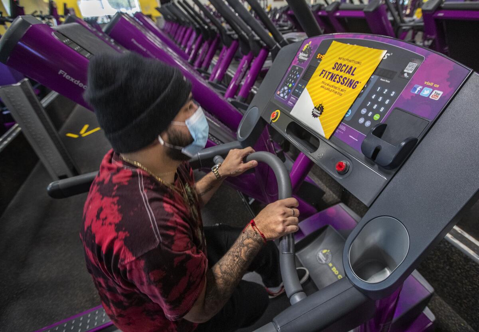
Planning a pinch grasp: is the treadmill cup holder @ 378,249 narrower than the 300 mm finger gap?
yes
The red and white sneaker @ 282,288 or the blue surgical face mask @ 194,131, which one's closer? Tell me briefly.
That would be the blue surgical face mask.
what is distance of the treadmill cup holder @ 378,249 to the camera
Roughly is fine. Tell me briefly.
That's 637 mm.
Depth of the gold chain necklace @ 159,178 from the viewer? Roughly is fine. Tell me briefly.
It's 749 mm away.
